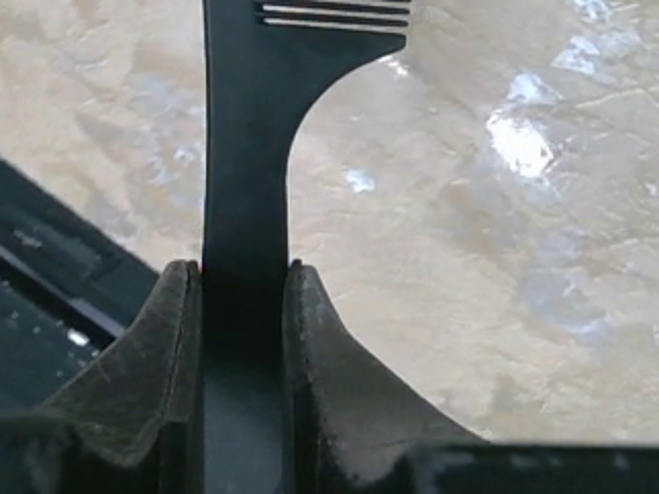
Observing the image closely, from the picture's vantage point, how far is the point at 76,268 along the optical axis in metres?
0.271

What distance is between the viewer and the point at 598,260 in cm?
24.7

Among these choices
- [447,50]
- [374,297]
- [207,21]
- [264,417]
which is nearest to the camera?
[207,21]

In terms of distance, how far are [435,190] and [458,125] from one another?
0.071 feet

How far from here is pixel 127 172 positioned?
249 mm

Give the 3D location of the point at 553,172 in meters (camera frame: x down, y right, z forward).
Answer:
(-0.022, 0.063, 0.234)

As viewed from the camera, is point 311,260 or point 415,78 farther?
point 311,260

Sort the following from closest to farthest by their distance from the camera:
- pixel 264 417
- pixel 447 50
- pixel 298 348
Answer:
pixel 298 348, pixel 264 417, pixel 447 50

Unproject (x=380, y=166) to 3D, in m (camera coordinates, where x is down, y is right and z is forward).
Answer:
(-0.024, 0.015, 0.238)

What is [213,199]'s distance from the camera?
13.7 cm

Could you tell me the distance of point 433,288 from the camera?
0.259m

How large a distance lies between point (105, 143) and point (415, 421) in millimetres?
189

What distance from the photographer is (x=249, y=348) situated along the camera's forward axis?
145mm

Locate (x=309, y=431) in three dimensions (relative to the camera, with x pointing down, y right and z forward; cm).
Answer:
(1.7, -0.2, 7.8)

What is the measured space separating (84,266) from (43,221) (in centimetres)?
2.1

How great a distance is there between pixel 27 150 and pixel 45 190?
0.050 feet

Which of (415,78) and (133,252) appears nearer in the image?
(415,78)

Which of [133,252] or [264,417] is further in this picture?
[133,252]

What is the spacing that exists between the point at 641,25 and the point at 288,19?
0.121 m

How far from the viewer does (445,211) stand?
244mm

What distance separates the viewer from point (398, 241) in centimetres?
25.1

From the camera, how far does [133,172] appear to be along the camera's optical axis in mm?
248

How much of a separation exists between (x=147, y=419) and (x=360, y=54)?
0.245ft
